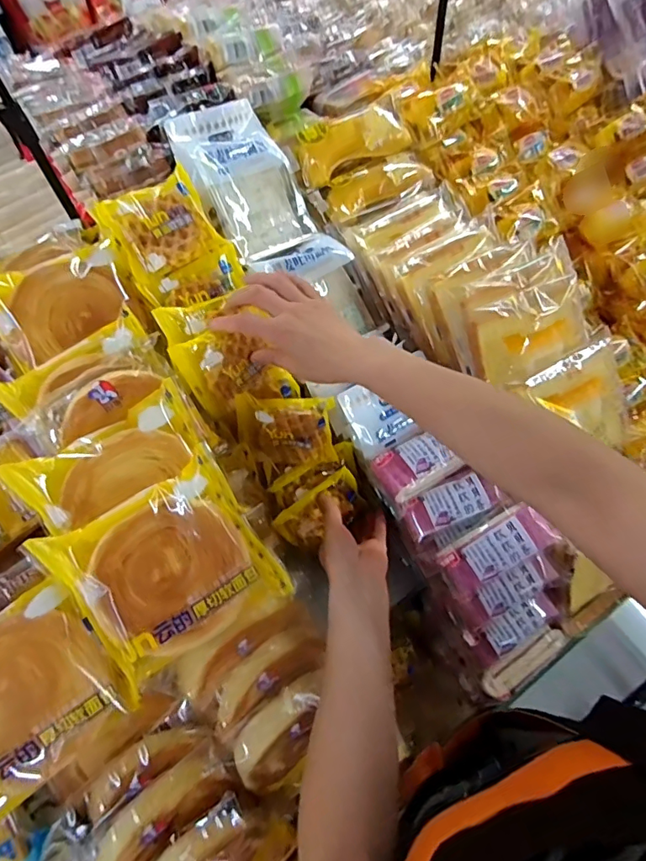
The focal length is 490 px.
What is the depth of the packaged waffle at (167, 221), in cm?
53.0
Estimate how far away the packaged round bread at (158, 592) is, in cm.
42.9
